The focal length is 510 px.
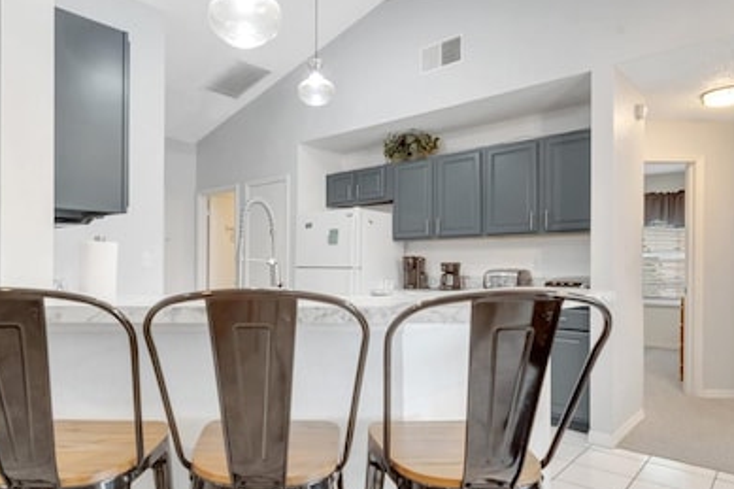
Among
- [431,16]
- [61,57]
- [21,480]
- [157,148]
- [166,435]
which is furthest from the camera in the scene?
[431,16]

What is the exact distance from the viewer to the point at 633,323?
12.5ft

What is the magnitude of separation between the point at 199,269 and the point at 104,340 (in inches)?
196

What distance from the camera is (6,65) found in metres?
1.62

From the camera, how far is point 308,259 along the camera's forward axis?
5.02 metres

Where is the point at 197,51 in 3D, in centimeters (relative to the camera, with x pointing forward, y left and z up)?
(450, 156, 174)

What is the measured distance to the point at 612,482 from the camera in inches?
113

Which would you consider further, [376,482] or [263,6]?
[263,6]

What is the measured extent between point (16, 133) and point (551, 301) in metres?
1.73

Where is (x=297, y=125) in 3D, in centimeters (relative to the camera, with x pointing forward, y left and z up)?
(535, 77, 125)

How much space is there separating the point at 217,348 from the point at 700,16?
3470mm

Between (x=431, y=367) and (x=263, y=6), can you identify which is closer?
(x=431, y=367)

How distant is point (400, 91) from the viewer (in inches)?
179

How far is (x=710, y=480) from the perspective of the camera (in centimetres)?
296

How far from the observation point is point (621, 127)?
142 inches

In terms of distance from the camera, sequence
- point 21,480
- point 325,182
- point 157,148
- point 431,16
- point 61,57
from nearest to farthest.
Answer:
point 21,480
point 61,57
point 157,148
point 431,16
point 325,182

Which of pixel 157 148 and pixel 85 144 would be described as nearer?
pixel 85 144

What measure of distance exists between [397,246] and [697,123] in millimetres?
2792

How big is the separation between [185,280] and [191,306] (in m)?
5.36

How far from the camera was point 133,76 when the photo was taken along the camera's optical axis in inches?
135

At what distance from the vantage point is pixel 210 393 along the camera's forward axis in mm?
1467

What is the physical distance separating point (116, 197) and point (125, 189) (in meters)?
0.05

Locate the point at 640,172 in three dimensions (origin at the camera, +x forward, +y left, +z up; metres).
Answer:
(4.02, -1.96, 0.52)
